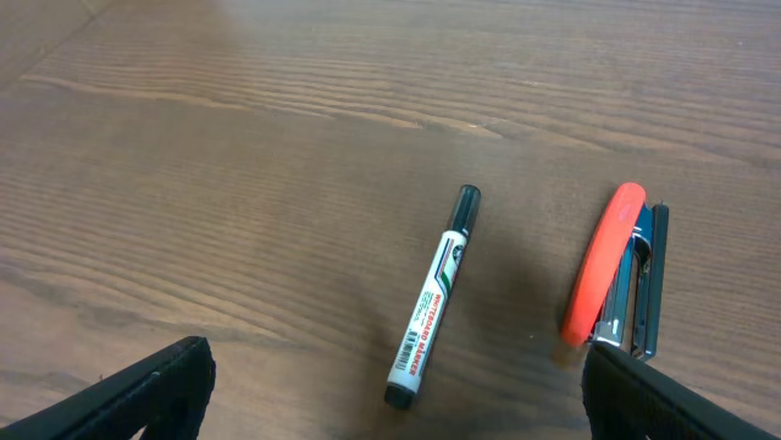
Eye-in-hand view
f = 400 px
(1) What's the lateral misalignment of the black-and-white marker pen seen at x=405, y=377 relative to the jaws?
Solution: right: 0.006 m
(2) Does pointing the jaws straight at the black-and-white marker pen seen at x=405, y=377 require an upward or a downward shift in the gripper camera image?
Solution: down
(3) Measured only along the gripper's pointing direction, how far away from the fingertips is the black-and-white marker pen seen at x=405, y=377?
Solution: 0.067 m
